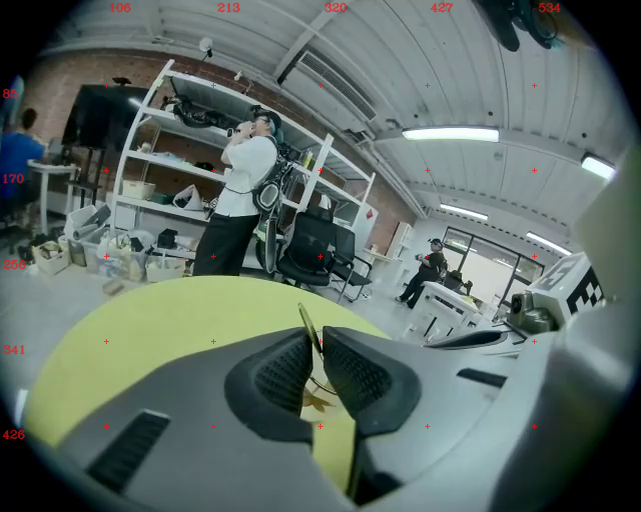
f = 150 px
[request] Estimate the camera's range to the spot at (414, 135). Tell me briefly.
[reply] Its depth is about 5.5 feet.
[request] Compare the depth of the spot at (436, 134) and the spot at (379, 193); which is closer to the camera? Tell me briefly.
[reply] The spot at (436, 134), it seems.
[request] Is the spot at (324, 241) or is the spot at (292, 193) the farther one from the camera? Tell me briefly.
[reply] Looks like the spot at (292, 193).
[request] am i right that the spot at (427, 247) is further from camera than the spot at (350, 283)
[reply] yes
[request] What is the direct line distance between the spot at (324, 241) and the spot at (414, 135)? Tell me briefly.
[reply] approx 6.8 feet
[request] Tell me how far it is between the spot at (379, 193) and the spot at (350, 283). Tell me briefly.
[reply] Estimated: 10.1 feet.
